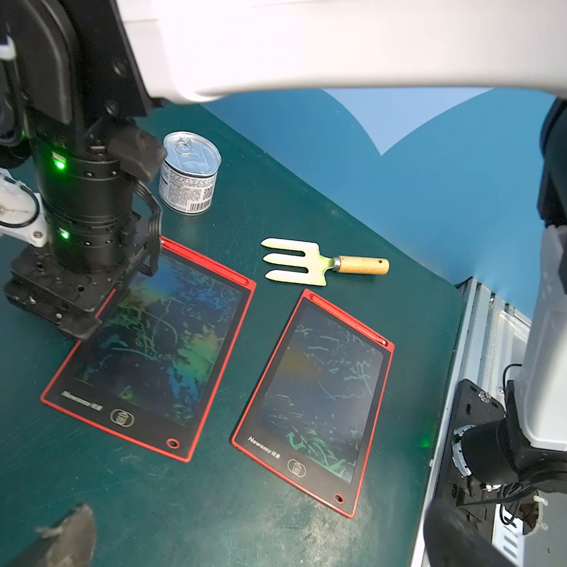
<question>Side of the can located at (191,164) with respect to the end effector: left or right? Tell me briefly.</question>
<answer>Left!</answer>
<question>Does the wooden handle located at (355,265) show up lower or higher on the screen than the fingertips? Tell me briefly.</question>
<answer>In the picture, the wooden handle located at (355,265) appears higher than the fingertips.</answer>
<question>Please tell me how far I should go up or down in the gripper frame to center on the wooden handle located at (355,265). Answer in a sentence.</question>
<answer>It's 6.0 cm down.</answer>
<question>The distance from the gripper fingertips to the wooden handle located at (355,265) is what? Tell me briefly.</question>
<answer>42.3 cm away.</answer>
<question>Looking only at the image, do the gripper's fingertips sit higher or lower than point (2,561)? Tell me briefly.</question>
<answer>The gripper's fingertips are higher in the image.</answer>
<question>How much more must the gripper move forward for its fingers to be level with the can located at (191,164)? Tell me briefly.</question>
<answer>37.3 cm more.</answer>
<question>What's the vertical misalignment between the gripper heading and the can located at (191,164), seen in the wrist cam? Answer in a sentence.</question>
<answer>Go 6.6 cm up.</answer>
